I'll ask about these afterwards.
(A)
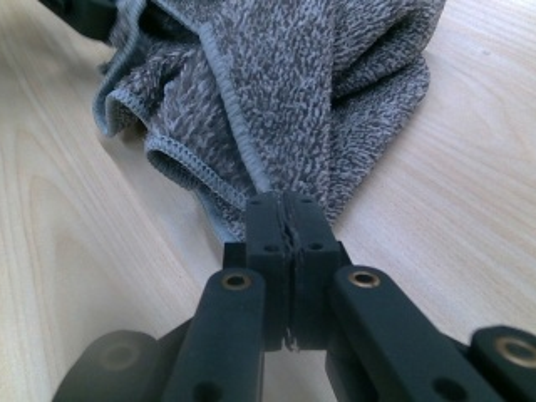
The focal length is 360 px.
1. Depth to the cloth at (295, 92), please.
Depth: 4.8 inches.
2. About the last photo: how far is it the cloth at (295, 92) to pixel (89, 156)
roughly 4.3 inches
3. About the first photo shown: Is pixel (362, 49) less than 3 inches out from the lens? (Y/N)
N
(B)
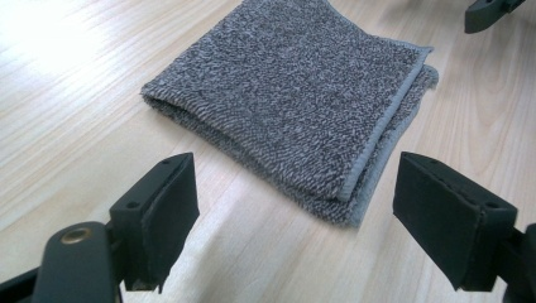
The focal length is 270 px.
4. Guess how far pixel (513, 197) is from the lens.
6.4 inches or so.
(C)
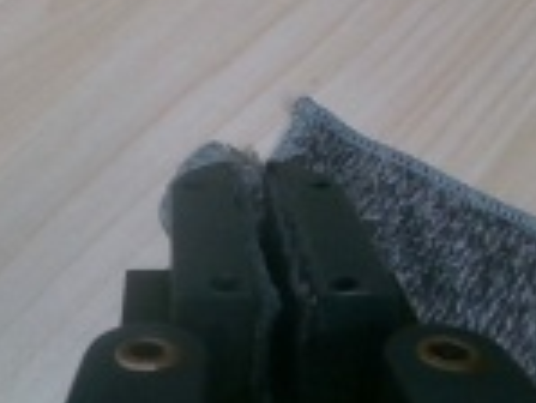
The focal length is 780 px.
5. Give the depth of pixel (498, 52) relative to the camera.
Roughly 9.7 inches from the viewpoint.
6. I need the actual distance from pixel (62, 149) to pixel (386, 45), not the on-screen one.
About 4.1 inches.
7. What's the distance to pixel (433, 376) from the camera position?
It's 2.8 inches away.
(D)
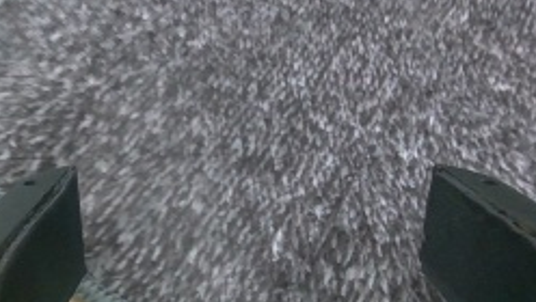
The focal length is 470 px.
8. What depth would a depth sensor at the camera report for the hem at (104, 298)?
Depth: 3.9 inches.
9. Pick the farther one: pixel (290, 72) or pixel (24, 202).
Pixel (290, 72) lies farther out.
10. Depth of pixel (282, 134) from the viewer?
Depth: 5.3 inches.
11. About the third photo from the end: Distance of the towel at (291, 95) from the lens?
The depth is 6.5 inches.
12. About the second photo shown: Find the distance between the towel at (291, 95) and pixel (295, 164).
Around 1.8 inches.
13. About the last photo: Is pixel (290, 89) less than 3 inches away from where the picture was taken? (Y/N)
N
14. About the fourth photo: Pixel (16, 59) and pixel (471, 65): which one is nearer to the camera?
Pixel (16, 59), by the look of it.
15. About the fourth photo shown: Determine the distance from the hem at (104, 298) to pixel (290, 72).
It comes to 3.4 inches.
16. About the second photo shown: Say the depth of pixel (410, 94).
It's roughly 7.5 inches from the lens.
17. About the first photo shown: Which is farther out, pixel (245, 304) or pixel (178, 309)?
My answer is pixel (178, 309).
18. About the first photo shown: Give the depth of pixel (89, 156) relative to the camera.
6.7 inches from the camera.
